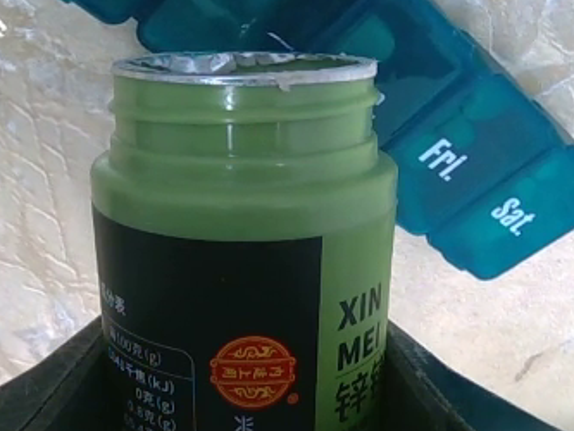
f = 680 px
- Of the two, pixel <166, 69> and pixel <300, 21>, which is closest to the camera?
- Pretty sure it's pixel <166, 69>.
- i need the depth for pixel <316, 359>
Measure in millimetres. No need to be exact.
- Estimated at 100 mm.
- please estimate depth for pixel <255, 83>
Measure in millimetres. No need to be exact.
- About 88 mm.
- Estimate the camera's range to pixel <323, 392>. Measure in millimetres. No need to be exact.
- It's about 102 mm away.
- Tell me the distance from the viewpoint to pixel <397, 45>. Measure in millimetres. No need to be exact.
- Approximately 131 mm.
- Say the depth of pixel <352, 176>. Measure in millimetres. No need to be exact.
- Estimated at 97 mm.
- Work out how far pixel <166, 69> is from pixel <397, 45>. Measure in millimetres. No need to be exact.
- About 55 mm apart.
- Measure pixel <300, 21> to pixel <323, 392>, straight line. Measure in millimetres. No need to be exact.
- My estimate is 66 mm.
